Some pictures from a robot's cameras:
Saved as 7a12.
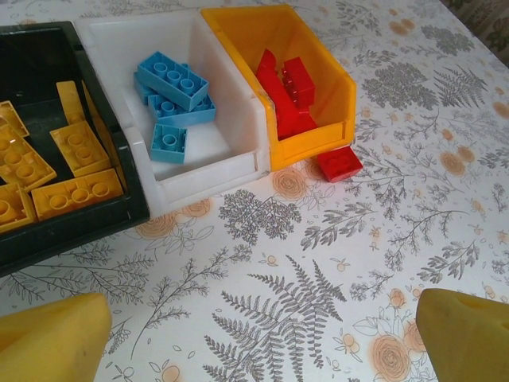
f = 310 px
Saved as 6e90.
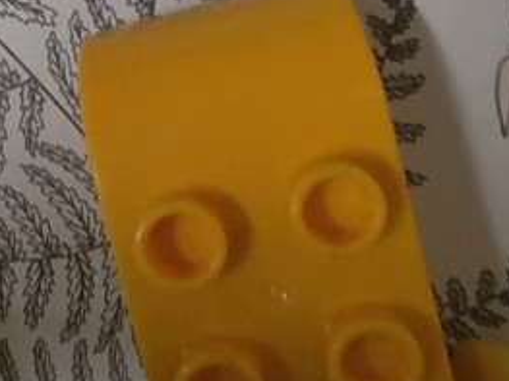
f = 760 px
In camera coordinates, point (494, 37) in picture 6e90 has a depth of 96 millimetres.
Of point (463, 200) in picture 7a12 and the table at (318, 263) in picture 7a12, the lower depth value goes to the table at (318, 263) in picture 7a12.
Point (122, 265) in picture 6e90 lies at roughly 81 millimetres from the camera.
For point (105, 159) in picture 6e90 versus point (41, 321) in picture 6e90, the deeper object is point (41, 321) in picture 6e90.
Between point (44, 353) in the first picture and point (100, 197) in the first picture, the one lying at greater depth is point (100, 197) in the first picture.
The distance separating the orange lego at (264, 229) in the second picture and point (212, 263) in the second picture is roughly 7 millimetres.
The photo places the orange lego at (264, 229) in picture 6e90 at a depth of 80 millimetres.
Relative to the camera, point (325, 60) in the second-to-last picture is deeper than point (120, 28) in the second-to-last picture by 61 millimetres.
